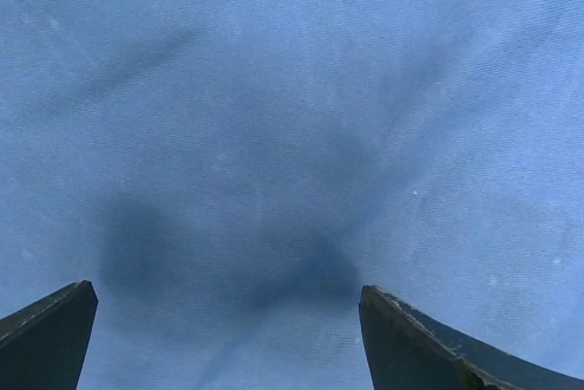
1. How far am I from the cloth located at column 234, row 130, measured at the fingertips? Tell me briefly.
5.2 centimetres in a straight line.
